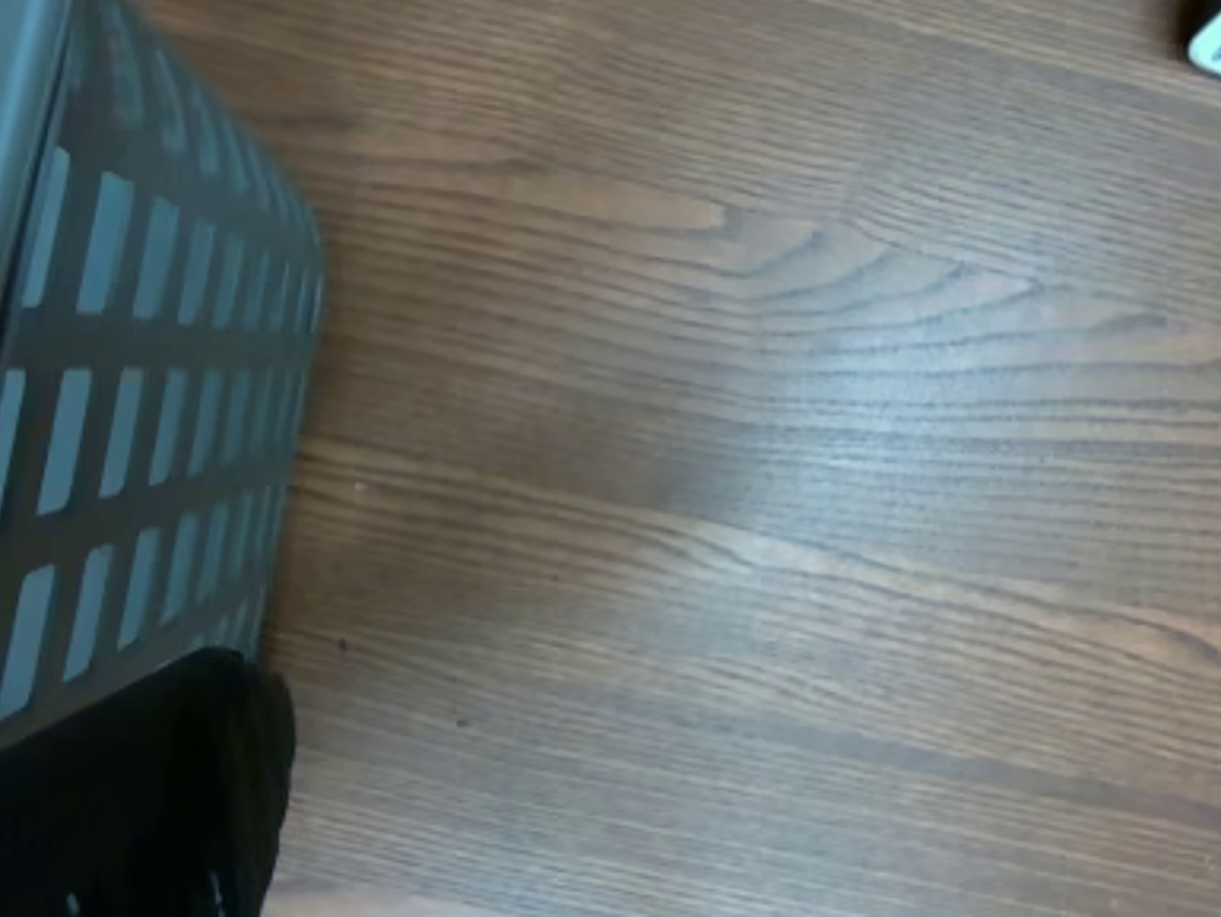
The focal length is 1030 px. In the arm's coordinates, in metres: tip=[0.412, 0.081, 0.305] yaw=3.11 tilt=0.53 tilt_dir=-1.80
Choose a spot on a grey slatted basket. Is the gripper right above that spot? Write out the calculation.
Grey slatted basket: pixel (4, 579)
Where the gripper would land: (670, 481)
Gap right in the image ≈ -0.116 m
Gap up in the image ≈ -0.002 m
Image right, in the arm's axes = (cos(yaw), sin(yaw)) = (cos(3.11), sin(3.11)) = (-1.000, 0.032)
Image up, in the arm's axes = (-sin(yaw), cos(yaw)) = (-0.032, -1.000)
Move = gap right × image right + gap up × image up = -0.116 × (-1.000, 0.032) + (-0.002) × (-0.032, -1.000) = (0.116, -0.002) m
New position = tip + move = (0.412, 0.081) + (0.116, -0.002) = (0.528, 0.079) m
Distance to move = √(0.116² + (-0.002)²) = 0.116 m
Lined up (within 0.02 m)? 0.116 ≥ 0.02, so no
